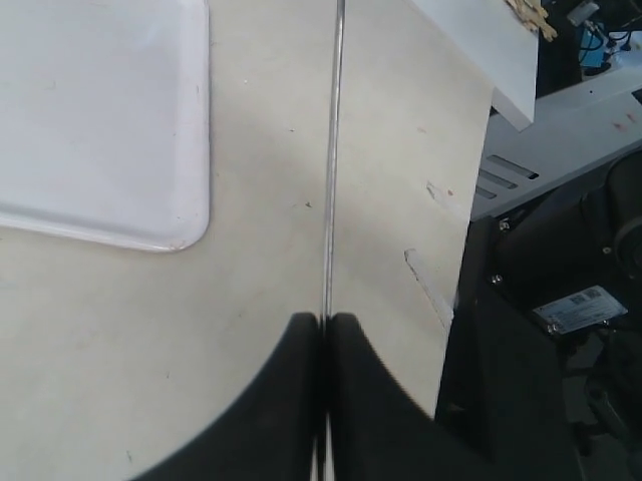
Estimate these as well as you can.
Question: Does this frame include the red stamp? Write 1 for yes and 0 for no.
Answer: 0

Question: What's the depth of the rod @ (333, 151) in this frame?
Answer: 42.3 cm

